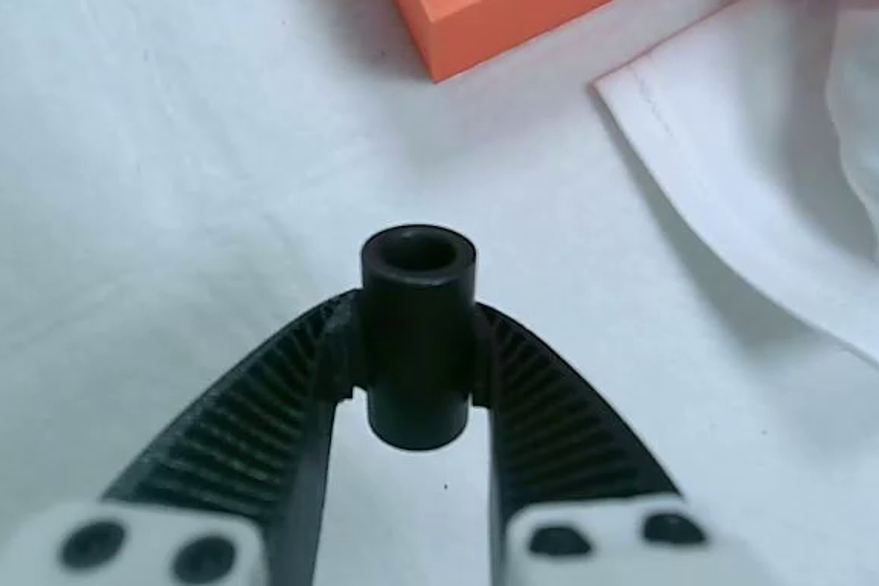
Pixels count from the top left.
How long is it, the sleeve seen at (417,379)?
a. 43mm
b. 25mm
a.
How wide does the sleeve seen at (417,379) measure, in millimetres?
21mm
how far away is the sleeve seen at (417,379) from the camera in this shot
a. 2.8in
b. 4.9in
b.
